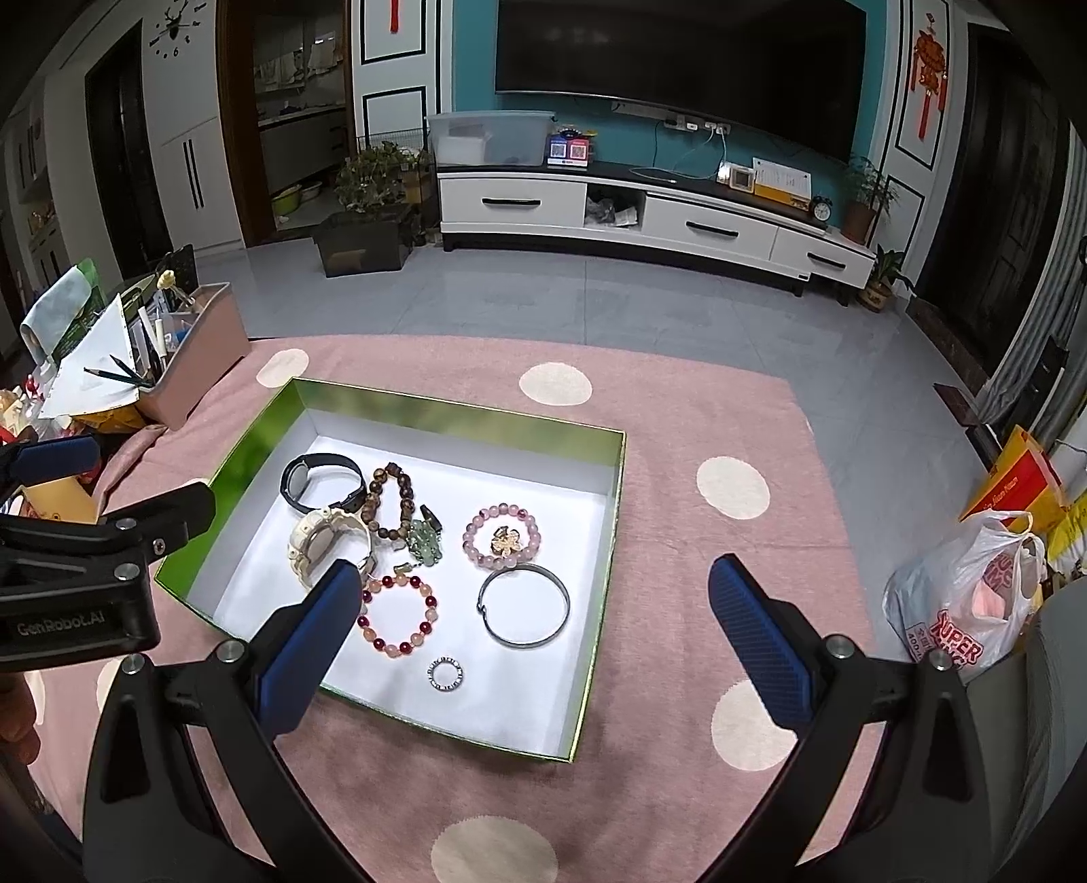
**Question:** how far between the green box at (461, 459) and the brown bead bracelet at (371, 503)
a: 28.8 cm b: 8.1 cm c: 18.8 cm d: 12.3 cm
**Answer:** b

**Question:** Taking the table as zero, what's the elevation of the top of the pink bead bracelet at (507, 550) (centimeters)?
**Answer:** 1.6 cm

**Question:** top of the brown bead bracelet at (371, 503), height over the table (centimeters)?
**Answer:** 1.6 cm

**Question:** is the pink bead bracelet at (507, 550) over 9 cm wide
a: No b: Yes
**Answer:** a

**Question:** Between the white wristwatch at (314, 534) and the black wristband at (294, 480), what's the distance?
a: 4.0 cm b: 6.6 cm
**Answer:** b

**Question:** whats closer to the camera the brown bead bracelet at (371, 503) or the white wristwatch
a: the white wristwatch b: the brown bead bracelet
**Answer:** a

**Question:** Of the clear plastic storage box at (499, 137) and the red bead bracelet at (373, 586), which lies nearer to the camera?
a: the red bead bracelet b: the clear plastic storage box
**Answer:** a

